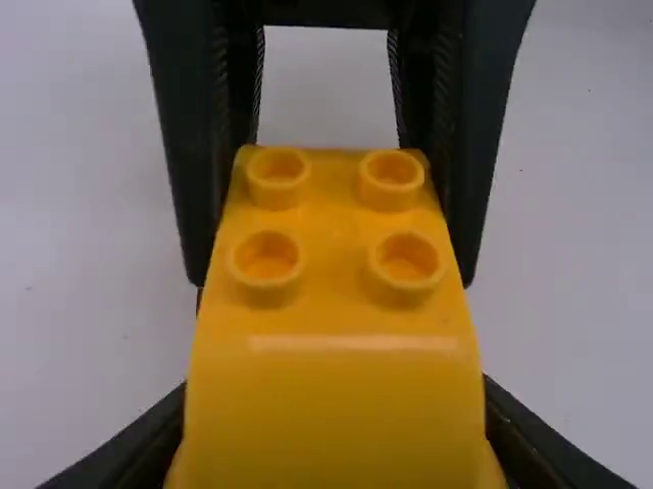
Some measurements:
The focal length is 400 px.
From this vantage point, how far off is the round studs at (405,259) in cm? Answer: I'd estimate 5.8 cm.
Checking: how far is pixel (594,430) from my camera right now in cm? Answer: Roughly 10.1 cm from the viewpoint.
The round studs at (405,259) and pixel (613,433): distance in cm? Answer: Somewhere around 8.8 cm.
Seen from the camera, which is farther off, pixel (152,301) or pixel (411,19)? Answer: I think pixel (152,301).
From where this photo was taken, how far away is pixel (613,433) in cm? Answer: About 10.1 cm from the camera.
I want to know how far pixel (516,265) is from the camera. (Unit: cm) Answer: Pixel (516,265) sits about 13.4 cm away.
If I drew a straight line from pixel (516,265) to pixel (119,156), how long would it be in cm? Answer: Approximately 15.6 cm.
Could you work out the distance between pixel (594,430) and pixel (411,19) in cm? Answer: ~11.3 cm
